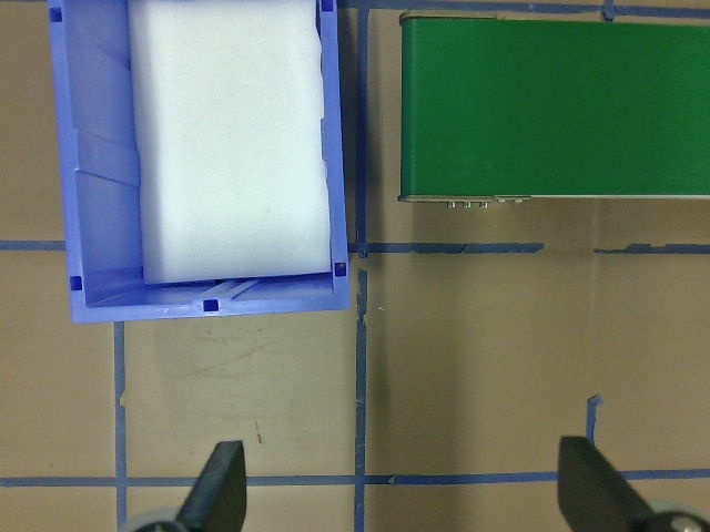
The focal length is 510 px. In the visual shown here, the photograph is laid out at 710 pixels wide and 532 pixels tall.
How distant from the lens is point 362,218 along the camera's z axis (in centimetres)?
51.1

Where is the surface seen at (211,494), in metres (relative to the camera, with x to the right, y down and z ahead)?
(-0.033, 0.051, 0.114)

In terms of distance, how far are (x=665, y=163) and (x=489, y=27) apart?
193 millimetres

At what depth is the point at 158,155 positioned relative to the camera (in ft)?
1.555

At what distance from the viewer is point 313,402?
20.55 inches

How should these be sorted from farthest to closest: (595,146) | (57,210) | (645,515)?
(57,210), (595,146), (645,515)

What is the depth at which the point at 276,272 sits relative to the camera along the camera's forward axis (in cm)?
48.1

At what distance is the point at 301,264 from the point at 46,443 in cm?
32.1

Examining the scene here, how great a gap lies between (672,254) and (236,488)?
1.735 feet

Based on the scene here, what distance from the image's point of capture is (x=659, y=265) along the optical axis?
0.522 metres

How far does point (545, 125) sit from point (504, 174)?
55 mm

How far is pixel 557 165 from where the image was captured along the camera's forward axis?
44.3 centimetres

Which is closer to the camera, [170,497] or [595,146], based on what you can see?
[595,146]

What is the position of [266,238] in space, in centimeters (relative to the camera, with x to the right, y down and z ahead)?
(-8.7, -2.6, 48.0)

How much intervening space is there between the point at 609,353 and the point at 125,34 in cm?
55.8

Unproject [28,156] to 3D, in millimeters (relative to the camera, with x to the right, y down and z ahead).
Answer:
(-322, -107, 498)

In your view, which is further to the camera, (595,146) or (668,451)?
(668,451)

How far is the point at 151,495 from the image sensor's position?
0.524 metres

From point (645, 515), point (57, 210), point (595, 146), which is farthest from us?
point (57, 210)

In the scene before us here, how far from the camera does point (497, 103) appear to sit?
43.9 cm

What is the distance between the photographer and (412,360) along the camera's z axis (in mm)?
522

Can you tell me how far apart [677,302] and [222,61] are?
50.8 cm

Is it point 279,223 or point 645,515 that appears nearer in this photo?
point 645,515
